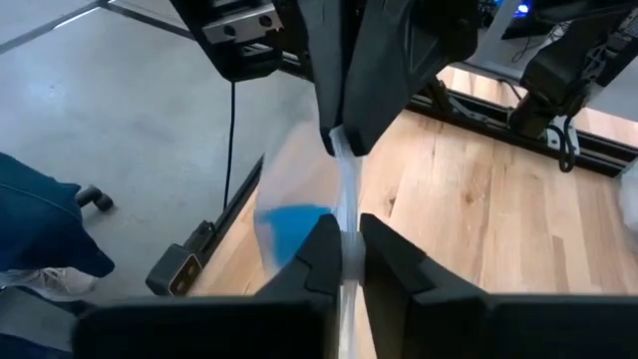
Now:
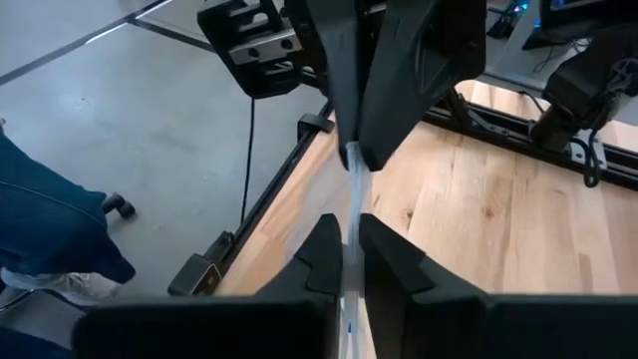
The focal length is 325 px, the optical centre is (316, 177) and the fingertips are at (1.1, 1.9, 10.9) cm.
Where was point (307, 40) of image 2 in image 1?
[287, 15]
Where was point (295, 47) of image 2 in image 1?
[274, 24]
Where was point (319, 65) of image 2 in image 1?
[300, 44]
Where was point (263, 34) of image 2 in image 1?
[240, 10]
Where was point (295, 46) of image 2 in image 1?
[274, 23]
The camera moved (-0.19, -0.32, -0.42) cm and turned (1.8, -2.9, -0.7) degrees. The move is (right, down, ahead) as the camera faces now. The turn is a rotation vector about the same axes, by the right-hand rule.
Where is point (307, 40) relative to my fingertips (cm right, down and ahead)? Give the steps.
Match in image 1: (287, 15)
Lens distortion: small
With the camera's turn undone = (287, 15) rotated by (-1.8, 2.9, 0.7) degrees = (306, 28)
Disparity in y = 28 - 40 = -12 px
Pixels from centre = 28 - 177 = -149 px
Depth = (focal length * move down - pixels from centre * move ahead) / disparity = (325 * (-0.32) - (-149) * (-0.42)) / (-12) = (-104 - 62.58) / (-12) = -166.58 / (-12) = 13.9 cm
Right of the camera = (x - centre x) * depth / focal length = (307 - 316) * 13.9 / 325 = -0.4 cm
Down from the camera = (y - centre y) * depth / focal length = (40 - 177) * 13.9 / 325 = -5.9 cm
From the fingertips = (right, down, depth) - fingertips = (-0.4, -5.9, 13.9) - (1.1, 1.9, 10.9) = (-1.5, -7.8, 3.0) cm
Would the fingertips close on that exact spot? no
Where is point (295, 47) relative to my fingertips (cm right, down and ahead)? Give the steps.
Match in image 1: (274, 24)
Lens distortion: small
With the camera's turn undone = (274, 24) rotated by (-1.8, 2.9, 0.7) degrees = (293, 37)
Disparity in y = 37 - 47 = -10 px
Pixels from centre = 37 - 177 = -140 px
Depth = (focal length * move down - pixels from centre * move ahead) / disparity = (325 * (-0.32) - (-140) * (-0.42)) / (-10) = (-104 - 58.8) / (-10) = -162.8 / (-10) = 16.3 cm
Right of the camera = (x - centre x) * depth / focal length = (295 - 316) * 16.3 / 325 = -1.1 cm
Down from the camera = (y - centre y) * depth / focal length = (47 - 177) * 16.3 / 325 = -6.5 cm
From the fingertips = (right, down, depth) - fingertips = (-1.1, -6.5, 16.3) - (1.1, 1.9, 10.9) = (-2.2, -8.4, 5.4) cm
Would the fingertips close on that exact spot? no
